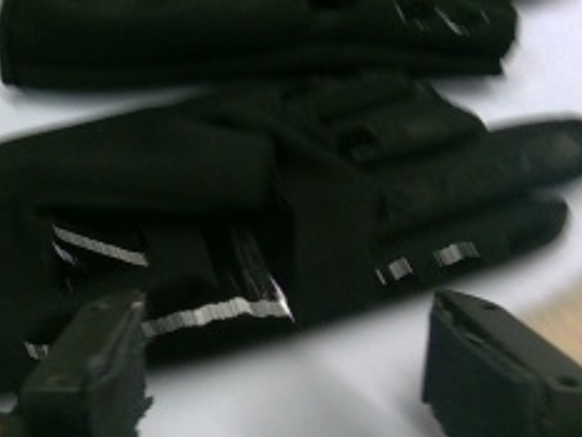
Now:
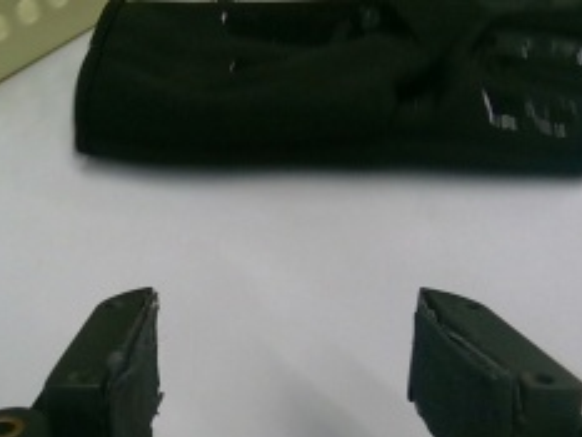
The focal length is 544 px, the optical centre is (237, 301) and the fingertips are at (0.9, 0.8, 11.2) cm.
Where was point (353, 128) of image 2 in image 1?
[273, 37]
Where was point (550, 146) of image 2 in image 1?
[461, 46]
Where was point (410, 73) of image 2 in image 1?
out of view
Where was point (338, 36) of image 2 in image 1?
out of view
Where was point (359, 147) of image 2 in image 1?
[281, 57]
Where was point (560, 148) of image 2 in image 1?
[473, 49]
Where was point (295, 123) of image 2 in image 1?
[217, 37]
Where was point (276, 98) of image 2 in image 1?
[196, 13]
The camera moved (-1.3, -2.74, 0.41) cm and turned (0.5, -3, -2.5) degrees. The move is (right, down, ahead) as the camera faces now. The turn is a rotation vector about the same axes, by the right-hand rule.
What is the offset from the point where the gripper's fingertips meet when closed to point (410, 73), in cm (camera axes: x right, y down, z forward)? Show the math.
Match in image 1: out of view, so can't triangulate
Depth ~ 18.1 cm
Right of the camera = (x - centre x) * depth / focal length = (410 - 237) * 18.1 / 544 = 5.8 cm
Down from the camera = (y - centre y) * depth / focal length = (73 - 301) * 18.1 / 544 = -7.6 cm
From the fingertips = (right, down, depth) - fingertips = (5.8, -7.6, 18.1) - (0.9, 0.8, 11.2) = (4.9, -8.4, 6.9) cm
Between the fingers? no
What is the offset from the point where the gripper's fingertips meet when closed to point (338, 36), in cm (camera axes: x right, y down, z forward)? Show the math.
Match in image 1: out of view, so can't triangulate
Depth ~ 20.5 cm
Right of the camera = (x - centre x) * depth / focal length = (338 - 237) * 20.5 / 544 = 3.8 cm
Down from the camera = (y - centre y) * depth / focal length = (36 - 301) * 20.5 / 544 = -10.0 cm
From the fingertips = (right, down, depth) - fingertips = (3.8, -10.0, 20.5) - (0.9, 0.8, 11.2) = (2.9, -10.8, 9.3) cm
Between the fingers? no
